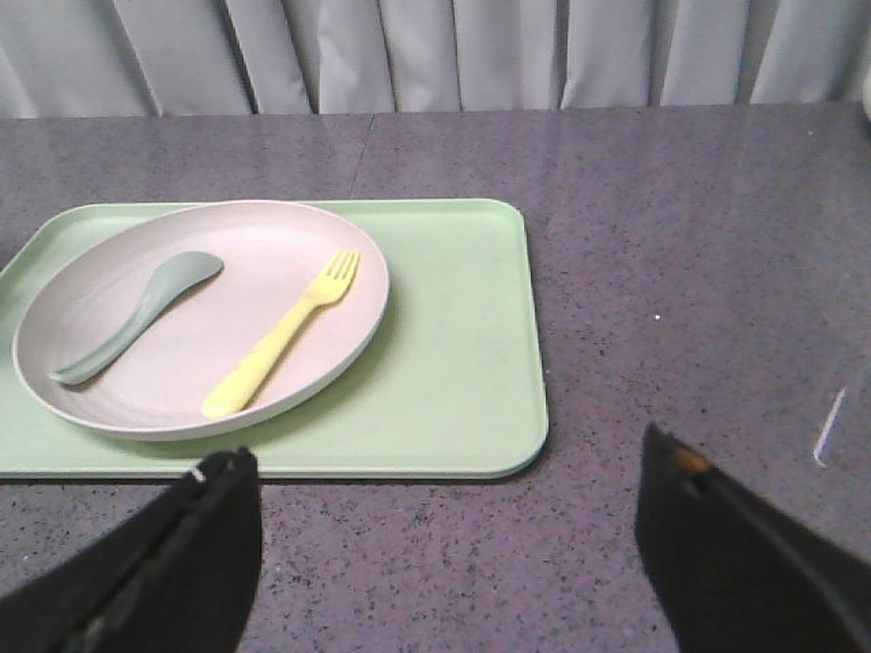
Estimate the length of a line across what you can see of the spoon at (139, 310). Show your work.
Actual span ≈ 13.5 cm
Endpoints: (57, 380), (207, 253)
Span in pixels = √((207 - 57)² + (380 - 253)²) = 197 px
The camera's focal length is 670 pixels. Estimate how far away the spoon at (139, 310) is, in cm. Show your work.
Depth = focal length · actual span / span in pixels = 670 · 13.5 / 197 = 45.9 cm
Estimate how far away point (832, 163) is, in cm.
57.7
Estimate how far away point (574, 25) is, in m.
0.633
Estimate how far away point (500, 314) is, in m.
0.440
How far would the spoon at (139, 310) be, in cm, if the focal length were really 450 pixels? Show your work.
Depth = focal length · actual span / span in pixels = 450 · 13.5 / 197 = 30.8 cm
